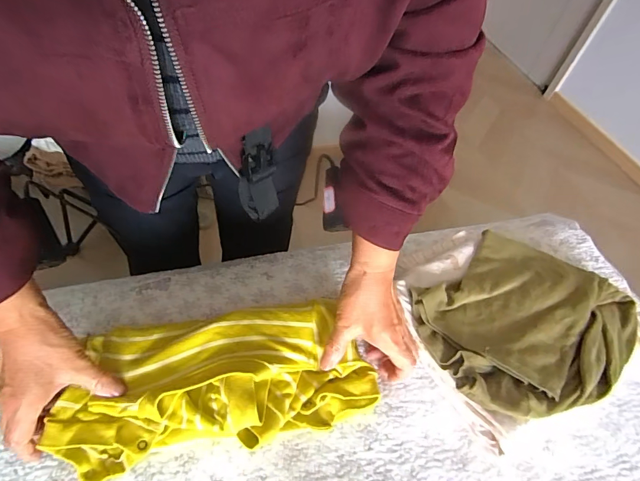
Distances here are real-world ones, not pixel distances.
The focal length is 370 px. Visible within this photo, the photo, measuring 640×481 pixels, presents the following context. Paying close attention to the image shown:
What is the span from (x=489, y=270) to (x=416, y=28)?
343mm

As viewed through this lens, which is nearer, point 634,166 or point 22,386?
point 22,386

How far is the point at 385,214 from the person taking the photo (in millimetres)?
356

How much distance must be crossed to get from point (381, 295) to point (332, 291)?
143 mm

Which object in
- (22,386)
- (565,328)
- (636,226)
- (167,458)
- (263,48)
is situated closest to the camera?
(263,48)

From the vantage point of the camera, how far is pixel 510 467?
0.409 m

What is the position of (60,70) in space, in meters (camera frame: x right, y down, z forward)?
(-0.127, -0.082, 0.178)

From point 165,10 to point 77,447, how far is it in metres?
0.396

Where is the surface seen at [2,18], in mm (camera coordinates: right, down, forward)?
(-134, -93, 153)

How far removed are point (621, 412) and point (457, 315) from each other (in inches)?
8.74

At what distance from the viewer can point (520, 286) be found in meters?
0.497

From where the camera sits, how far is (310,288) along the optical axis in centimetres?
51.3

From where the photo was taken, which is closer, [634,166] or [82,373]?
[82,373]

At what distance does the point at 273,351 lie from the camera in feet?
1.307

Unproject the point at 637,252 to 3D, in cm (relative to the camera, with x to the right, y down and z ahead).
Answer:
(131.0, 5.0, 161.9)

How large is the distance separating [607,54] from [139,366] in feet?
7.289

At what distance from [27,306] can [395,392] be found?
38.6 cm

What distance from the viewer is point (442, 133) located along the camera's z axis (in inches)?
12.90

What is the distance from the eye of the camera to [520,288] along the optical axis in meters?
0.493

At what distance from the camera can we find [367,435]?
40.7 centimetres

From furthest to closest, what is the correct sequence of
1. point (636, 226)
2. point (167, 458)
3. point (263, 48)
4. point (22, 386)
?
point (636, 226)
point (167, 458)
point (22, 386)
point (263, 48)

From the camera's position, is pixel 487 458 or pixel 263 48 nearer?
pixel 263 48

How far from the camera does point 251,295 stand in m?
0.501
